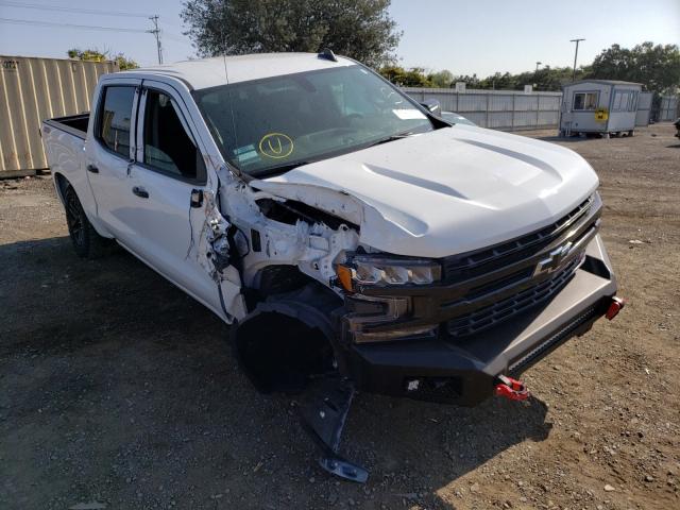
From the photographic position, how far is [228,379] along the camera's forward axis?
3.56m

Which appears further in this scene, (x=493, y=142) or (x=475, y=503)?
(x=493, y=142)

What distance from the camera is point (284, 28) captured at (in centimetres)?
2141

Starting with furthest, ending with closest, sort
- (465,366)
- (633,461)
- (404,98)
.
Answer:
(404,98), (633,461), (465,366)

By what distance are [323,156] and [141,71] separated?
202cm

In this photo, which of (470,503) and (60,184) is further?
(60,184)

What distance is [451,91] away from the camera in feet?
80.8

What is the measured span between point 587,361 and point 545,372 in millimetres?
339

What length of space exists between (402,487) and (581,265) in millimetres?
1701

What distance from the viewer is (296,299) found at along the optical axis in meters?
2.59

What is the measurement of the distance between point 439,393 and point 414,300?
18.0 inches

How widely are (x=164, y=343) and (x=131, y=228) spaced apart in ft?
3.24

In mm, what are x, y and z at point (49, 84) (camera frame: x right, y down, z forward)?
(-6321, -3709, 11500)

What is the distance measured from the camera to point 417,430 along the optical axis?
303cm

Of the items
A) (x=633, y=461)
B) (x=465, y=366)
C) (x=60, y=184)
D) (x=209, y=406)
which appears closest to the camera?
(x=465, y=366)

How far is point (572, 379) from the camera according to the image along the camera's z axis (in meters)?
3.40

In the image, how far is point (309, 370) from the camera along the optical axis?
3.16 metres

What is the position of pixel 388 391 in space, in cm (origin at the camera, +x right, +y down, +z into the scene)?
(21, 61, 234)

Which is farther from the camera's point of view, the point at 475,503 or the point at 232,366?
the point at 232,366

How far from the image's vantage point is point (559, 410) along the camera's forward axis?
3.11 m

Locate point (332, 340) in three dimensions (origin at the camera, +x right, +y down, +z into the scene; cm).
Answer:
(-4, 39, 238)

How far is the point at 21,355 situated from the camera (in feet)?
13.1

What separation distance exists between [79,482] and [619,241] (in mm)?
5965
